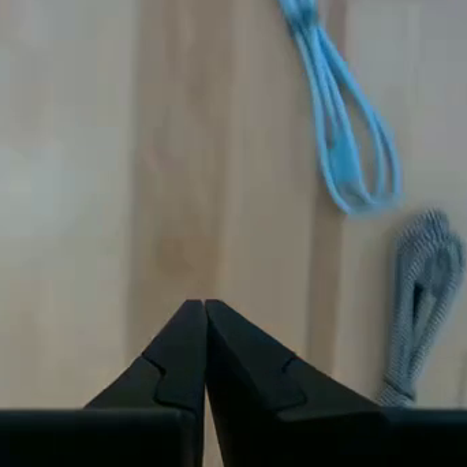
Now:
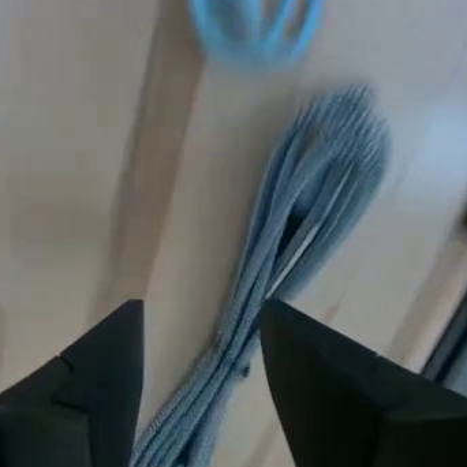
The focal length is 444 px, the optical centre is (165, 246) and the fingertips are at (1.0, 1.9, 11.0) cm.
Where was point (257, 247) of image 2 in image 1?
[399, 314]
